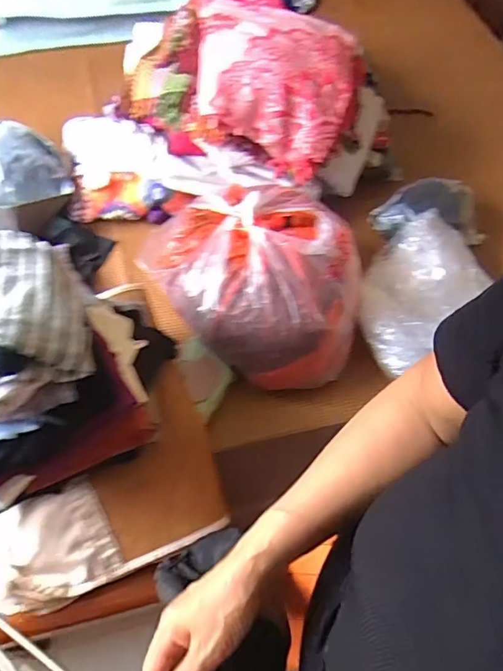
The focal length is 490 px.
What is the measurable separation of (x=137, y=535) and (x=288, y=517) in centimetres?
43.4

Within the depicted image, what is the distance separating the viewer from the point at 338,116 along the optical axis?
104.1 cm

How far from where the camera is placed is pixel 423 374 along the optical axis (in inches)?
16.15

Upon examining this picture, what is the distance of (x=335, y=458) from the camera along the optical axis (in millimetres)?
433

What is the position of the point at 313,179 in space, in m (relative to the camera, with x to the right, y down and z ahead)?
(0.140, -0.351, 1.105)

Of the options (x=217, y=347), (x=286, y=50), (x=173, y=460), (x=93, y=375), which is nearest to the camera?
(x=93, y=375)

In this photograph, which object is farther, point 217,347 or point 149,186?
point 149,186

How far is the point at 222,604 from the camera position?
0.385 meters

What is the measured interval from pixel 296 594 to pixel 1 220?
920mm

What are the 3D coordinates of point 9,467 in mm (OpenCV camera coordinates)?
(-286, 155, 576)

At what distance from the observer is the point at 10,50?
5.420 feet

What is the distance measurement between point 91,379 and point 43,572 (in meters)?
0.346

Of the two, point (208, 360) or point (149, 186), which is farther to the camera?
point (149, 186)

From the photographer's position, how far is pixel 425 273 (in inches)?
38.71

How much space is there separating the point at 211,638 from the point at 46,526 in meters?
0.442

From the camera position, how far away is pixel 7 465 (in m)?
0.572

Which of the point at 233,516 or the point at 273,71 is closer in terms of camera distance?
the point at 233,516

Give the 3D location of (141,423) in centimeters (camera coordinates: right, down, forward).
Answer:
(-15.4, 12.3, 68.7)

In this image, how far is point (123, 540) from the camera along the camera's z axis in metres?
0.754

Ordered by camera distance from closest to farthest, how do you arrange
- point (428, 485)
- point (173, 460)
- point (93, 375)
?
point (428, 485), point (93, 375), point (173, 460)

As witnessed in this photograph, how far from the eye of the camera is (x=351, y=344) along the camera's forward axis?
0.934 metres

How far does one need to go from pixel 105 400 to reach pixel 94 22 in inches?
59.34

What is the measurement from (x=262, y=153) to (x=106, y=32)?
0.987m
